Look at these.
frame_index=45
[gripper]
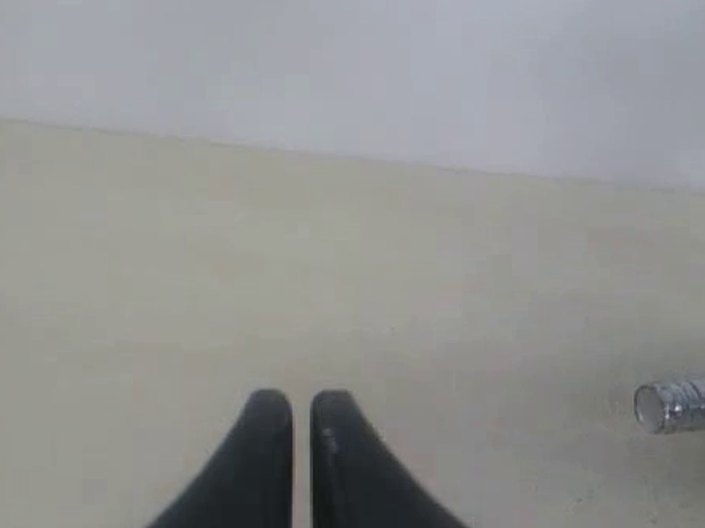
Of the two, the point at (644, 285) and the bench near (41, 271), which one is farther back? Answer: That would be the point at (644, 285).
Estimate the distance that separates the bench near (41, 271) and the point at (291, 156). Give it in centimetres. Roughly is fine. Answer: roughly 27 cm
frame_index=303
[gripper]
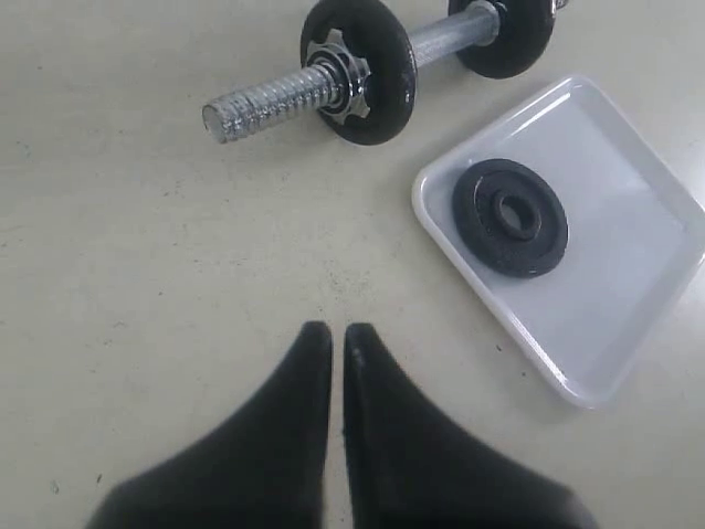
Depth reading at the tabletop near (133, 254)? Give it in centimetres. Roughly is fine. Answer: Estimated at 29 cm.
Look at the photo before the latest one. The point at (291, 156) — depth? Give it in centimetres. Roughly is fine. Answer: The camera is 69 cm from the point at (291, 156).
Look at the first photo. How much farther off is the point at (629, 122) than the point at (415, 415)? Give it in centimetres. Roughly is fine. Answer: Approximately 26 cm.
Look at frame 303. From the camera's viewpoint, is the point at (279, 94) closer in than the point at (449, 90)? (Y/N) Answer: Y
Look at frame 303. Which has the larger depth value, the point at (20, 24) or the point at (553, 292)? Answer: The farther one is the point at (553, 292).
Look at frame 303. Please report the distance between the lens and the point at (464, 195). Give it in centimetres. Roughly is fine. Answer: The point at (464, 195) sits about 38 cm away.
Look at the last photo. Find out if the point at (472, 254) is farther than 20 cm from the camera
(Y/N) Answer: Y
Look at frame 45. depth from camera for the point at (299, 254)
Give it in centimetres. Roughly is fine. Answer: It's 54 cm away.
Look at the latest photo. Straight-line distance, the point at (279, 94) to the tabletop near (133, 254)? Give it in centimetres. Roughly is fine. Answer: Just about 12 cm.
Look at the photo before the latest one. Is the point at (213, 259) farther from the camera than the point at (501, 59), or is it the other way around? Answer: I think the point at (501, 59).
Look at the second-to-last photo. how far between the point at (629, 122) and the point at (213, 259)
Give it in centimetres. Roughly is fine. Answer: roughly 38 cm
